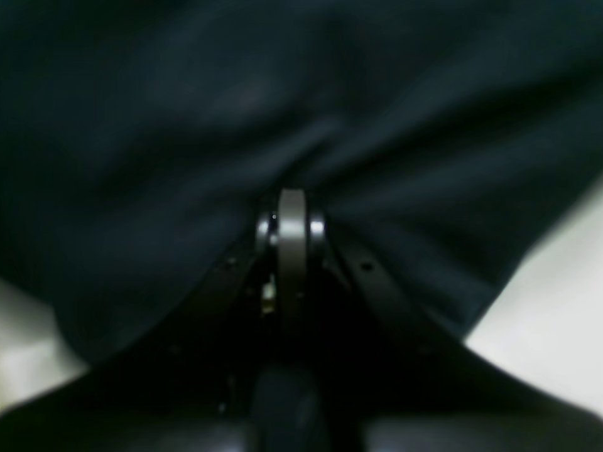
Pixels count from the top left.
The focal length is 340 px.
Query: Please compute the straight-line distance between pixel x=39, y=162 and pixel x=573, y=375.
[a] 10.0 in
[b] 1.4 in
[c] 2.8 in
[d] 5.3 in
Result: [a] 10.0 in
Query: How far is pixel x=183, y=69 from me, looking through this camera?
[a] 3.3 in
[b] 5.5 in
[c] 1.2 in
[d] 2.0 in
Result: [b] 5.5 in
Query: Is pixel x=39, y=162 more distant from the camera than 3 in?
[a] Yes
[b] No
Result: [a] Yes
Query: Less than 10 in between the lens and pixel x=568, y=374?
[a] Yes
[b] No
Result: [a] Yes
Query: Pixel x=573, y=375 and pixel x=216, y=306: which of them is farther from the lens?
[a] pixel x=573, y=375
[b] pixel x=216, y=306
Result: [a] pixel x=573, y=375
